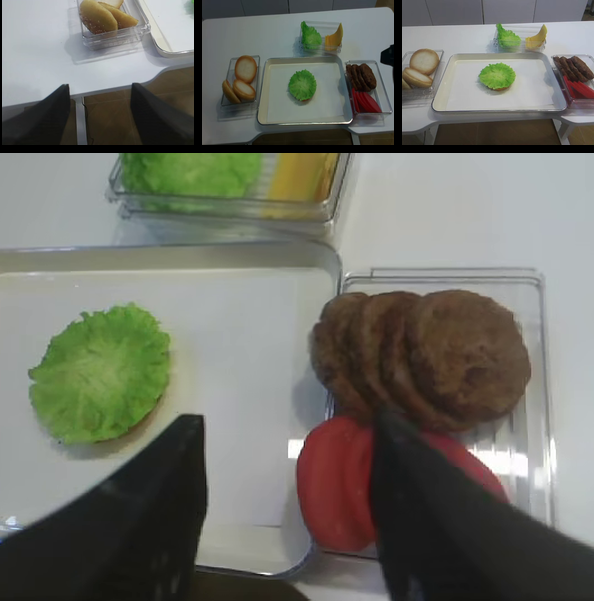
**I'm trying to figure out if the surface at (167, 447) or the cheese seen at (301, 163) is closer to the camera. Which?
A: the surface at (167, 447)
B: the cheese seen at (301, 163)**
A

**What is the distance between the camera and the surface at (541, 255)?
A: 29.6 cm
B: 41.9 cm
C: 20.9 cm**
B

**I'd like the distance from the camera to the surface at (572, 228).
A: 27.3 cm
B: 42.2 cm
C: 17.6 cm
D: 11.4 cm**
B

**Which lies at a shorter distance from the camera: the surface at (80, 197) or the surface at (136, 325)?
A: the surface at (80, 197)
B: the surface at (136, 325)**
B

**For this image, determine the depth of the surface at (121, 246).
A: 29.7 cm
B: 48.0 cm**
B

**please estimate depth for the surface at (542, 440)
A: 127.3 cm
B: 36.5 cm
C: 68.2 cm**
B

